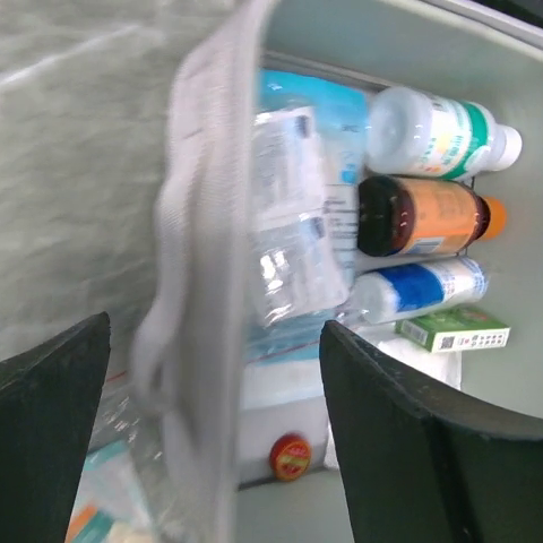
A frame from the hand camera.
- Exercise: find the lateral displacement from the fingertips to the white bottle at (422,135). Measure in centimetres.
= right 10.3
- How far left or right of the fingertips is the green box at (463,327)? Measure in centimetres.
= right 14.5
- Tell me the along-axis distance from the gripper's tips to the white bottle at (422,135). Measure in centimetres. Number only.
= 12.1
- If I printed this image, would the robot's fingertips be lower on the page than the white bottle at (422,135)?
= yes
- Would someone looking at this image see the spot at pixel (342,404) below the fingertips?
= yes
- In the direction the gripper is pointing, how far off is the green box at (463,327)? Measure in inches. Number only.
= 2.6
